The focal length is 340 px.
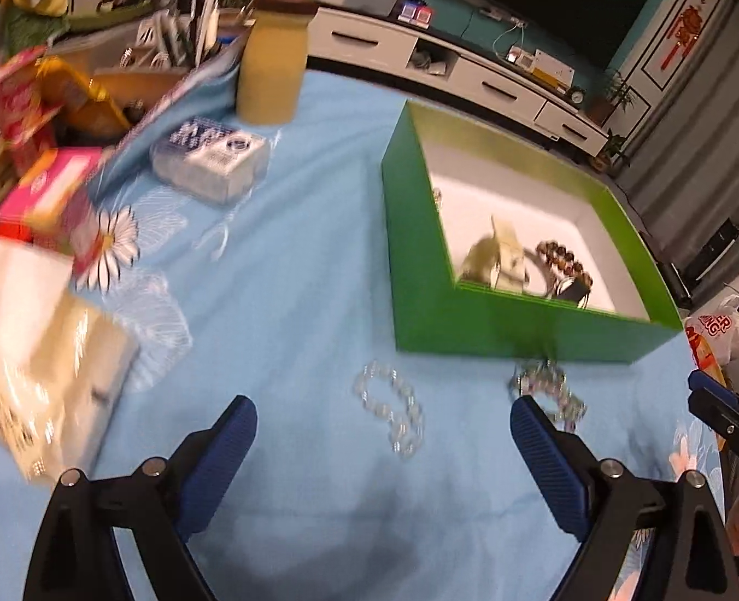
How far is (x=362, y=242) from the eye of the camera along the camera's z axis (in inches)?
9.53

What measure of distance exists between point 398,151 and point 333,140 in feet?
0.298

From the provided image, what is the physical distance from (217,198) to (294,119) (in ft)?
0.514

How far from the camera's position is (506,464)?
0.179 metres

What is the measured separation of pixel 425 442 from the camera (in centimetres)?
17.5

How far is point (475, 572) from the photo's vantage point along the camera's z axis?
5.31 inches

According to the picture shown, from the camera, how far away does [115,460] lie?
118 millimetres

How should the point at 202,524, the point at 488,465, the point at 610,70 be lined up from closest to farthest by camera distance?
the point at 202,524 < the point at 488,465 < the point at 610,70

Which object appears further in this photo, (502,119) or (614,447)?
(502,119)

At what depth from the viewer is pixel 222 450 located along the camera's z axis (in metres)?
0.084

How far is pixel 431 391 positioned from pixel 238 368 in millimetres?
112

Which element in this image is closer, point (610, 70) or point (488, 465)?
point (488, 465)

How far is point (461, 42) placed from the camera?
54.29 inches

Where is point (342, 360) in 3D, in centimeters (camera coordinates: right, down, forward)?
(-1.5, 3.4, 18.8)

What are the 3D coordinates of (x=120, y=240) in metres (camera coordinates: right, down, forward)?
(-0.170, -0.041, 0.180)

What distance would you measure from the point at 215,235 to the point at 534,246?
0.293 metres

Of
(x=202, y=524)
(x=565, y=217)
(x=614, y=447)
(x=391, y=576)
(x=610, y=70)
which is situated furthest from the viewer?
(x=610, y=70)

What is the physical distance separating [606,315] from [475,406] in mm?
103

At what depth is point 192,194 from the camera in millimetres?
221

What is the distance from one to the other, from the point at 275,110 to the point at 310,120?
45mm

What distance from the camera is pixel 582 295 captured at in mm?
248

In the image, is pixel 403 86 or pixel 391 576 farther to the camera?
pixel 403 86

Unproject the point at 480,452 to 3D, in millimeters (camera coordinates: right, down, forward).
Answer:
(66, 91, 179)
